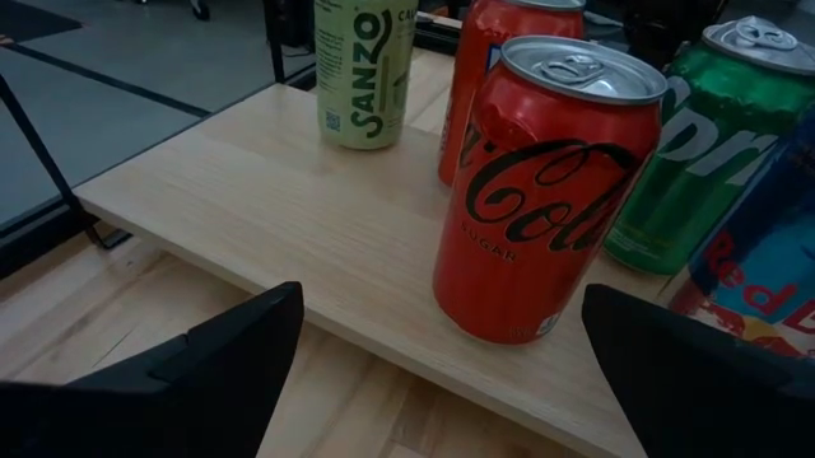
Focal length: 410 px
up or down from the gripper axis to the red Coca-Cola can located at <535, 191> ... up
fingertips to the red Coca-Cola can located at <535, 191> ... 2.0 in
